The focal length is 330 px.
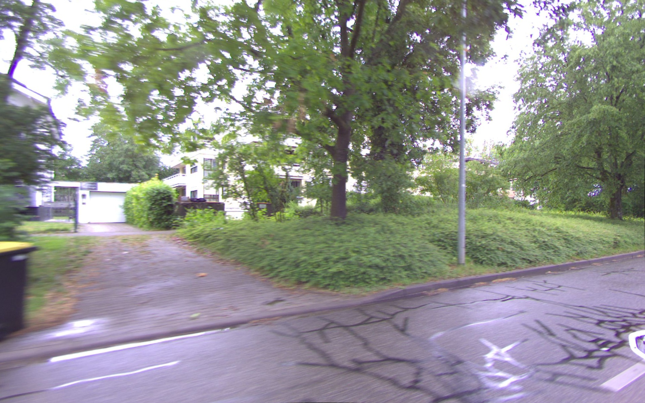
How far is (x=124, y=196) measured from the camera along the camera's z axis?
22.2m

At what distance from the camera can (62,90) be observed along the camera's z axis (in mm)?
3994

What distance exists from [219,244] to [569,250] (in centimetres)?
1114

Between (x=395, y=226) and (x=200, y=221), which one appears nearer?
(x=395, y=226)

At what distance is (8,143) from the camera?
271 inches

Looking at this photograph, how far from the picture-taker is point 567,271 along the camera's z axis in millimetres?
8806

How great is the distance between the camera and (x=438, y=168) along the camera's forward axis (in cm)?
2058

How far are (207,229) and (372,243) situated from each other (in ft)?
21.1

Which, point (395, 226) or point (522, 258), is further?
point (522, 258)

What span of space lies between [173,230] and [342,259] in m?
9.71

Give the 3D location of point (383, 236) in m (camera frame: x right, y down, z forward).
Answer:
(1.35, 0.74, 7.63)

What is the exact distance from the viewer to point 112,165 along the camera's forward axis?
44.9 m

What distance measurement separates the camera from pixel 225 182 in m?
14.3

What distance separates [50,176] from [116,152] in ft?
139

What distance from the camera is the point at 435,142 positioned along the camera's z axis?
8720 mm

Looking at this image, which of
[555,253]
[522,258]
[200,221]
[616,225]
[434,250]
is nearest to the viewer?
[434,250]

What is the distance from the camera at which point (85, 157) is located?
152 ft

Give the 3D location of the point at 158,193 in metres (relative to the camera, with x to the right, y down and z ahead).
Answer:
(-7.99, -0.49, 15.90)

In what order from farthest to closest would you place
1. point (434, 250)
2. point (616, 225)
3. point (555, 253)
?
point (616, 225) > point (555, 253) > point (434, 250)

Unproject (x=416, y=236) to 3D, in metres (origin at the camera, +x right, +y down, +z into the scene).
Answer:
(2.45, 0.85, 8.86)

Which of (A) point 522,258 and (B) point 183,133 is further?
(B) point 183,133

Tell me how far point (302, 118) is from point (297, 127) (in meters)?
0.71

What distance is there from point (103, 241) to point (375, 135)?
42.9 feet
